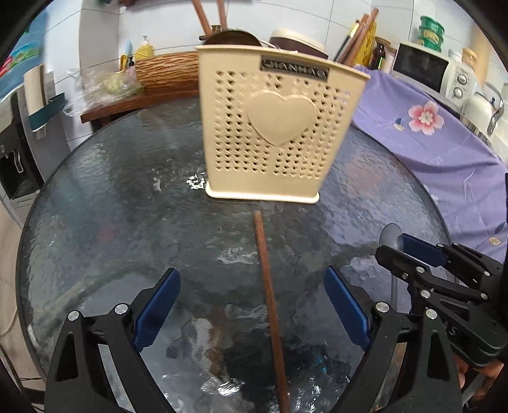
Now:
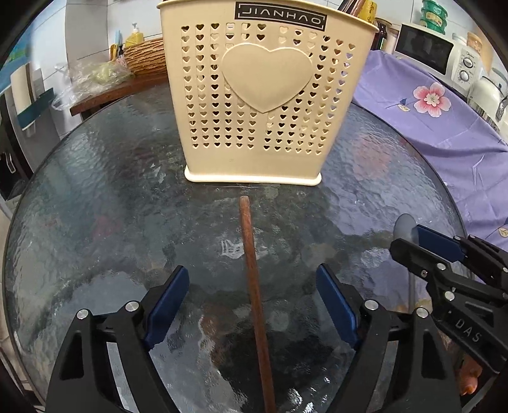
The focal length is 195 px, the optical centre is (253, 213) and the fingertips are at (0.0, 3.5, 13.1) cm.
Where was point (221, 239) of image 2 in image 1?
[237, 245]
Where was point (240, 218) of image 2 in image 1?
[254, 228]
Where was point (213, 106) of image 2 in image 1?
[236, 138]
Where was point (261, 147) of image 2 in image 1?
[272, 172]
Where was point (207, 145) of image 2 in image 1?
[228, 168]
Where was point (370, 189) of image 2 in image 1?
[361, 206]
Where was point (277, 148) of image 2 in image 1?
[285, 173]
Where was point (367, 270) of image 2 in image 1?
[355, 273]
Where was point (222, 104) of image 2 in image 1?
[244, 137]
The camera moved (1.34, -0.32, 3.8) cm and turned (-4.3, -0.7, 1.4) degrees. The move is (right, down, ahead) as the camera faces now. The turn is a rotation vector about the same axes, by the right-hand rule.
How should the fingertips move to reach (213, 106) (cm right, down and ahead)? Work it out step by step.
Match in image 1: (236, 138)
Lens distortion: too large to triangulate
Depth ≈ 11.9 cm
Right of the camera ≈ -2.8 cm
Down from the camera ≈ -7.4 cm
Offset = (right, down, depth) − fingertips = (-2.8, -7.4, 11.9) − (0.0, 3.5, 13.1) = (-2.8, -10.9, -1.2) cm
Would closing now pinch that exact spot? no
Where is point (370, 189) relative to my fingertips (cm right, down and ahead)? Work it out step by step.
Match in image 1: (361, 206)
Lens distortion: too large to triangulate
Depth ≈ 19.5 cm
Right of the camera ≈ 13.5 cm
Down from the camera ≈ -2.8 cm
Offset = (right, down, depth) − fingertips = (13.5, -2.8, 19.5) − (0.0, 3.5, 13.1) = (13.5, -6.3, 6.4) cm
Would closing now pinch that exact spot? no
